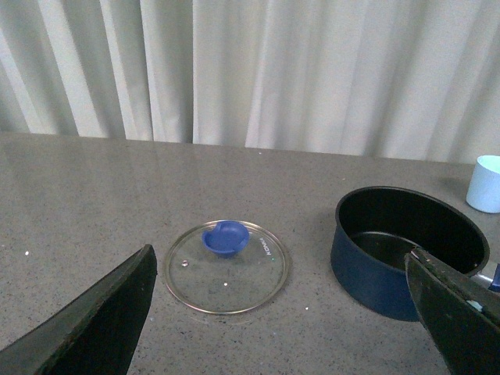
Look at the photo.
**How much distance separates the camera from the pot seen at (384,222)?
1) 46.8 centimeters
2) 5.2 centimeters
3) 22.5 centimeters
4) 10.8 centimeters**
1

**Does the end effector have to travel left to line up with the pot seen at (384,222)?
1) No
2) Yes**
1

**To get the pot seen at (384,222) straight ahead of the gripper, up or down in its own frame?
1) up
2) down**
2

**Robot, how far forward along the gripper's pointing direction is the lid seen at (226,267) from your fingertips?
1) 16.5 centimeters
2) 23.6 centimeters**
2

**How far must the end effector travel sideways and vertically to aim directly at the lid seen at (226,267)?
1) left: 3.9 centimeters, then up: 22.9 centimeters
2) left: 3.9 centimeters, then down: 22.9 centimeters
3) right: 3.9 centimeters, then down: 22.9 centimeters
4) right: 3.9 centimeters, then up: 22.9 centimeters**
2

